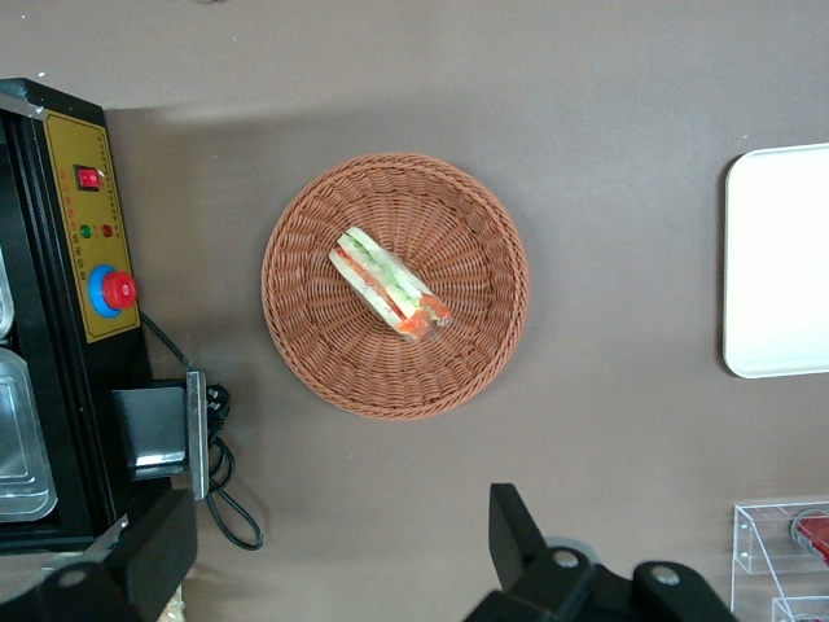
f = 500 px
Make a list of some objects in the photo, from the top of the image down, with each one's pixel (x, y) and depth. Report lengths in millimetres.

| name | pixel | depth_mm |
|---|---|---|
| brown wicker basket | [448, 228] | 581 |
| white tray | [776, 279] | 586 |
| wrapped sandwich | [399, 298] | 497 |
| clear plastic container | [7, 307] | 487 |
| clear plastic container | [27, 493] | 526 |
| clear plastic container | [780, 573] | 653 |

